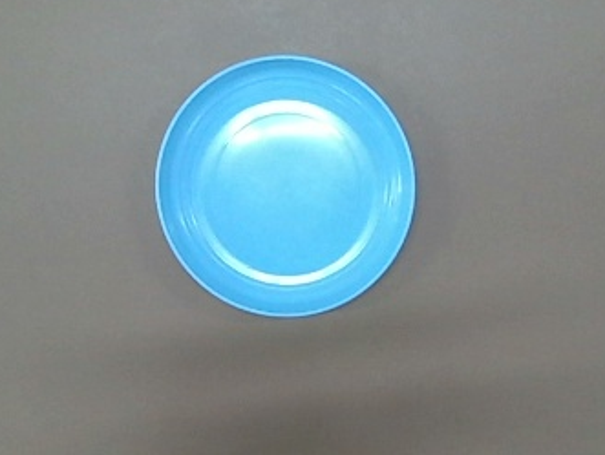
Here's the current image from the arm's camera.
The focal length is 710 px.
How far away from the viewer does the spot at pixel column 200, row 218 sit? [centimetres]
55.9
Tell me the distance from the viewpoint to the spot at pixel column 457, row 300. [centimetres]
57.3
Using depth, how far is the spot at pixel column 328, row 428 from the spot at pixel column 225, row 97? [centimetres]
28.0
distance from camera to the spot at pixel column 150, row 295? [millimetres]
576
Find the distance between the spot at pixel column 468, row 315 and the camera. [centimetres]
57.4
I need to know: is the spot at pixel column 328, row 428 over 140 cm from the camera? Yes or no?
no
